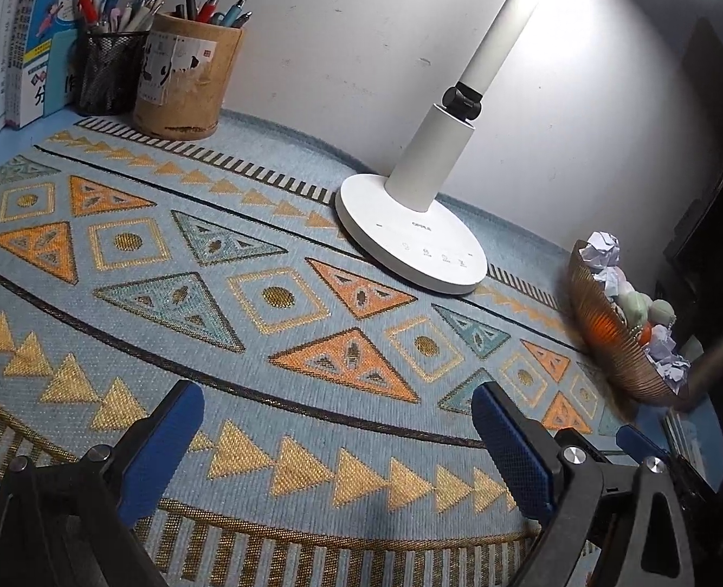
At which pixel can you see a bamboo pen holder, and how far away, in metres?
(184, 84), 0.220 metres

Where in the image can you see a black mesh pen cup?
(108, 71)

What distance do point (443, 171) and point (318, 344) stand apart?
8.09 inches

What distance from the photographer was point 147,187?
0.655ft

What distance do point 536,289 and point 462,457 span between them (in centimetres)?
28.0

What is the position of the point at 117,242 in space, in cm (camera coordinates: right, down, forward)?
(-14.3, -3.0, 15.7)

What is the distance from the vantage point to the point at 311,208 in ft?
0.883

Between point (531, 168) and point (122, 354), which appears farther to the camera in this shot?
point (531, 168)

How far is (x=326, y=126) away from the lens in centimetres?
33.7

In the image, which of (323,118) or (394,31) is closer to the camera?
(394,31)

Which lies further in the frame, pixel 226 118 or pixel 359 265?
pixel 226 118

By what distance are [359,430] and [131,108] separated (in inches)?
15.35

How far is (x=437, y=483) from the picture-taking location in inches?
5.78

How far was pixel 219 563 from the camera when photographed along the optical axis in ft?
0.272

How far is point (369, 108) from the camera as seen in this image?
32.2 centimetres

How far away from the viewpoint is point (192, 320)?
15.0 centimetres

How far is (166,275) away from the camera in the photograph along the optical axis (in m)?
0.160

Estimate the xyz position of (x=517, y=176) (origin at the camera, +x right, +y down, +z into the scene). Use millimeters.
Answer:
(197, -143, 364)

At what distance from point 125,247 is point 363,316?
0.501 ft
